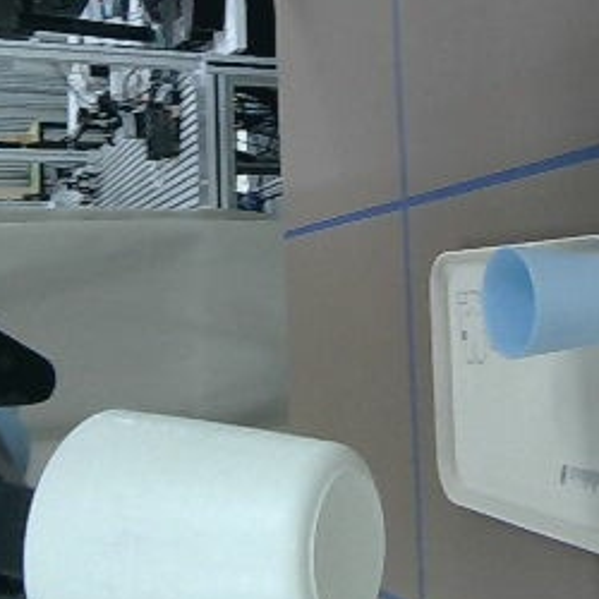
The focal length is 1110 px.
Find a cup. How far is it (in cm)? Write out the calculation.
Position in the image: (554, 293)
Opposite edges: (547, 242), (560, 351)
Apparent span = √((560 − 547)² + (351 − 242)²) = 110 px
Real span ≈ 7.5 cm
Distance = focal length × real span ÷ apparent span = 1110 × 7.5 ÷ 110 = 75.7 cm
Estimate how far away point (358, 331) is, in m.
1.22
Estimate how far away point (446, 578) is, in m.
1.01
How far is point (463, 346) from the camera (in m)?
0.98
